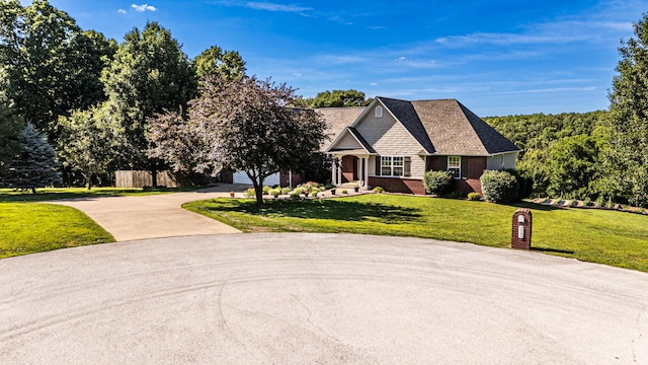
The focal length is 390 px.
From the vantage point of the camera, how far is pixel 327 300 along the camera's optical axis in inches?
322

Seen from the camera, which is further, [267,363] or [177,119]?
[177,119]

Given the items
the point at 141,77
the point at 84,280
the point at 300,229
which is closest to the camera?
the point at 84,280

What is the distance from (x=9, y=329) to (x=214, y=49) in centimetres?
5027

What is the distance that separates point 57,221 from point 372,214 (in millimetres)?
13481

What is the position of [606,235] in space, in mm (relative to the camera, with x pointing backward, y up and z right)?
(-16438, -2236, 11904)

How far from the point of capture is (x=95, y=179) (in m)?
40.7

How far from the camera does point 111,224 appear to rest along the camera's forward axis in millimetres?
15367

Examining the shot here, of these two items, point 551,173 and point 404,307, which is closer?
point 404,307

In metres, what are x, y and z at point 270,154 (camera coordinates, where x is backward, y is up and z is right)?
(-18.97, 1.35, -2.58)

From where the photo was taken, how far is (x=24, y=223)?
1455 centimetres

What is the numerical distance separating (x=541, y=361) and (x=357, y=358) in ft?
9.20

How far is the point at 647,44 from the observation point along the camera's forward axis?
64.1ft

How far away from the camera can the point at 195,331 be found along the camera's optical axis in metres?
6.79

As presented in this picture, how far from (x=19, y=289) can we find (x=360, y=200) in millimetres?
18448

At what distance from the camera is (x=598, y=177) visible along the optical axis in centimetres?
3466

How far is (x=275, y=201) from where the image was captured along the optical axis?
78.5ft

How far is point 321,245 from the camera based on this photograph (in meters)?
12.7

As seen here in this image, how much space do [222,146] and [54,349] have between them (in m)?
12.5

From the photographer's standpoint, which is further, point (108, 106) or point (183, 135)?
point (108, 106)

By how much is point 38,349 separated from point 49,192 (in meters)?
29.4

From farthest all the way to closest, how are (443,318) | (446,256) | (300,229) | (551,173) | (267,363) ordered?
(551,173), (300,229), (446,256), (443,318), (267,363)

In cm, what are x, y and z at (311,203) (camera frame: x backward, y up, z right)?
(-2292, -122, -74)
